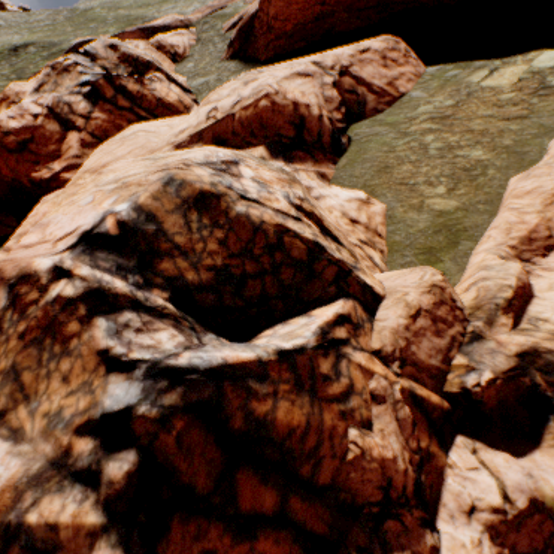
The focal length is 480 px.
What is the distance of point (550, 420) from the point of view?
33.8 ft

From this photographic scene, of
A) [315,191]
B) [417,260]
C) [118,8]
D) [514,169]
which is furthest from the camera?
[118,8]

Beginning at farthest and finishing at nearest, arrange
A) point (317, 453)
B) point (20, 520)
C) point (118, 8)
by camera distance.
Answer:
point (118, 8) → point (317, 453) → point (20, 520)

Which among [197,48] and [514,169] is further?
[197,48]

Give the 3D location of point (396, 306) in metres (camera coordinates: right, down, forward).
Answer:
(2.55, 0.66, 11.09)

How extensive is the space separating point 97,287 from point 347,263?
5651 mm

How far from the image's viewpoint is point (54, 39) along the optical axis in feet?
185

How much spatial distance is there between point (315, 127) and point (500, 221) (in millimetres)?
10211

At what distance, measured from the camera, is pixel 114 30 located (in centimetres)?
5407

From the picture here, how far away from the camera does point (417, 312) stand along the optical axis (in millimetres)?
11113

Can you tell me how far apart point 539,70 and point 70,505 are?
27.7m

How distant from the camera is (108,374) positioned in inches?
290

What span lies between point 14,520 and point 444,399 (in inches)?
331

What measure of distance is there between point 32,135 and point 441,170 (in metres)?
20.6

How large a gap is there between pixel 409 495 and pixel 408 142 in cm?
1694

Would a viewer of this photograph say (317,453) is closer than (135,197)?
Yes

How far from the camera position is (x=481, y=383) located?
10240mm

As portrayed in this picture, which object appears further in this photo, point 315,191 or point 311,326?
point 315,191

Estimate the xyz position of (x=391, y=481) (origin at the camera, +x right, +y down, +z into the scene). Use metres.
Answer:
(1.94, 3.59, 8.72)

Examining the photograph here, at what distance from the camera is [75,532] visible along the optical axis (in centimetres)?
623

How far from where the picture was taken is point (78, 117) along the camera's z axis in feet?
84.3

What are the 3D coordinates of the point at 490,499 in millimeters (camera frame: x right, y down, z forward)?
(3769, 4030, 9264)

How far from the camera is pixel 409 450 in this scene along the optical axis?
369 inches
